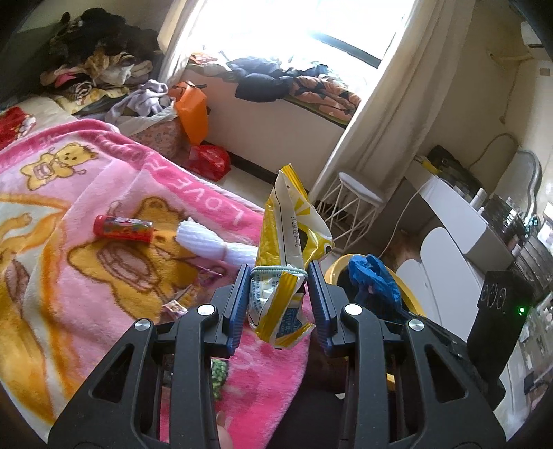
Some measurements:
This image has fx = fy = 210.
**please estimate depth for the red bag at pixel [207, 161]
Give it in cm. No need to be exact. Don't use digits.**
one hundred thirty-eight centimetres

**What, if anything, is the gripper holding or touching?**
A crumpled yellow wrapper.

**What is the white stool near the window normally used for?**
It is normally used for sitting on.

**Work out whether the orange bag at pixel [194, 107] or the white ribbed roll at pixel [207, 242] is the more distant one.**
the orange bag

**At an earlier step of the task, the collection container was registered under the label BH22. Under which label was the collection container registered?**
The collection container was registered under the label BH22.

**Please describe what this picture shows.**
The picture shows a black gripper holding a crumpled yellow wrapper above a pink, bear-patterned cloth strewn with small items, in a cluttered room with piles of clothing, a bright window and a white stool.

